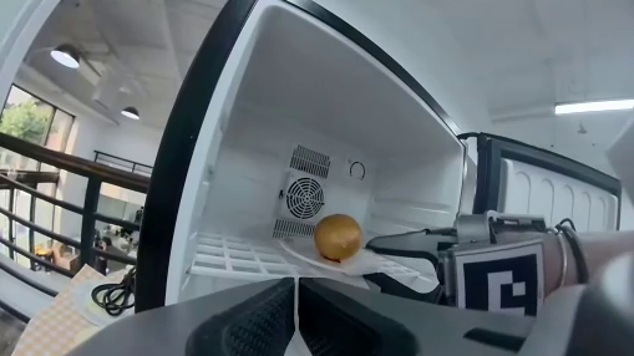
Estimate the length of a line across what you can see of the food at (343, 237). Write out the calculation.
Actual span ≈ 6.6 cm
Endpoints: (314, 237), (361, 237)
Span in pixels = 361 - 314 = 47 px
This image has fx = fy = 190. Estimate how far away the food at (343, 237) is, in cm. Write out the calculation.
Depth = focal length × actual span / span in pixels = 190 × 6.6 / 47 = 26.7 cm
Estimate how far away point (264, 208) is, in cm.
34.0
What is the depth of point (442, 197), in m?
0.29
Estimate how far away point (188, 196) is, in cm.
10.6
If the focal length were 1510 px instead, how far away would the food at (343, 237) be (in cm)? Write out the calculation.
Depth = focal length × actual span / span in pixels = 1510 × 6.6 / 47 = 212.0 cm
